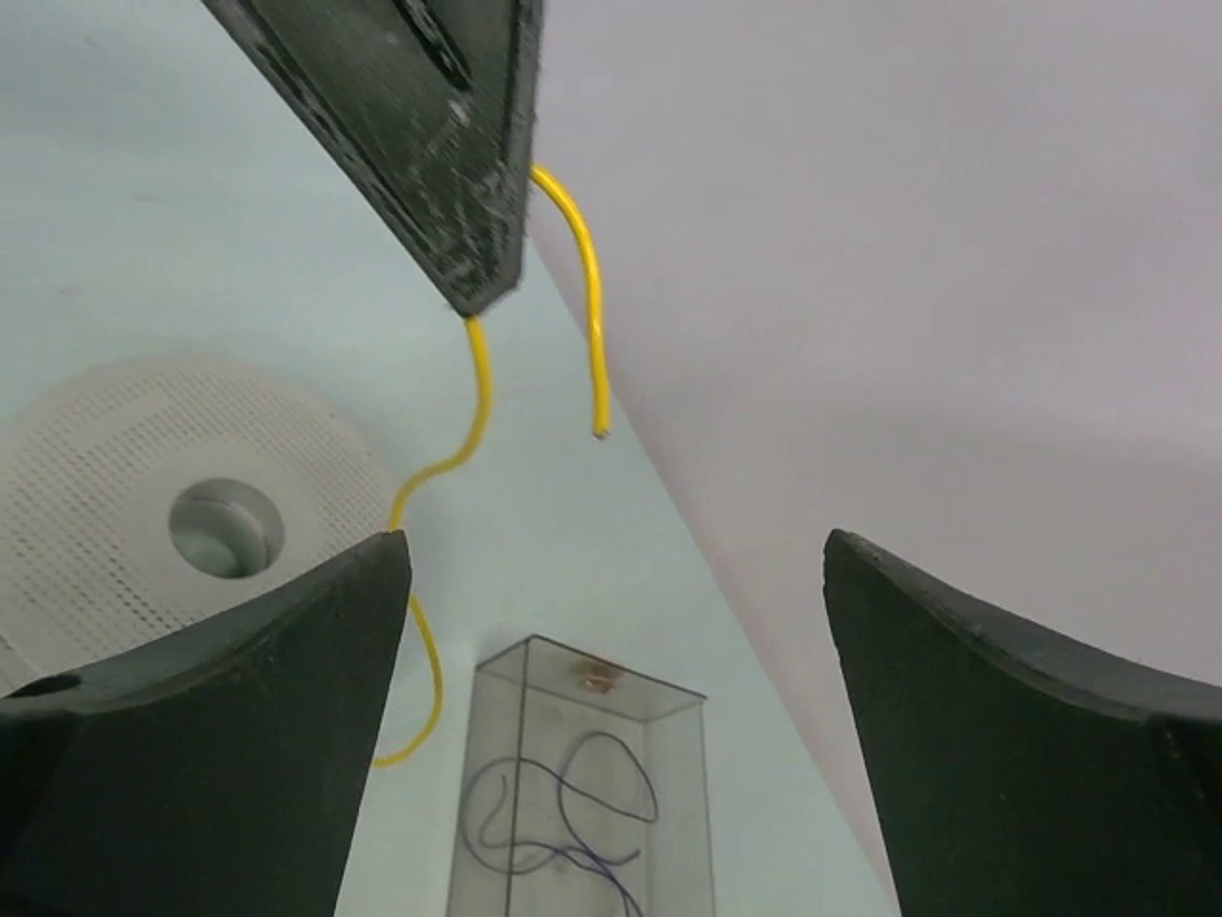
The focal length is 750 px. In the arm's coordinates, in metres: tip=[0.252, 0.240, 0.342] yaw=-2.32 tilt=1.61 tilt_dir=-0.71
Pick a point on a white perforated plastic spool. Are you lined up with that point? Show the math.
White perforated plastic spool: at (104, 453)
Spot straight below the gripper: (141, 869)
Gap right in the picture ≈ -0.095 m
Gap up in the picture ≈ 0.146 m
Picture right, in the arm's axes = (cos(yaw), sin(yaw)) = (cos(-2.32), sin(-2.32)) = (-0.681, -0.732)
Picture up, in the arm's axes = (-sin(yaw), cos(yaw)) = (0.732, -0.681)
Move = gap right × picture right + gap up × picture up = -0.095 × (-0.681, -0.732) + 0.146 × (0.732, -0.681) = (0.172, -0.030) m
Target = tip + move = (0.252, 0.240) + (0.172, -0.030) = (0.424, 0.210) m
Length of the move = √(0.172² + (-0.030)²) = 0.175 m
Lined up (within 0.02 m)? 0.175 ≥ 0.02, so no
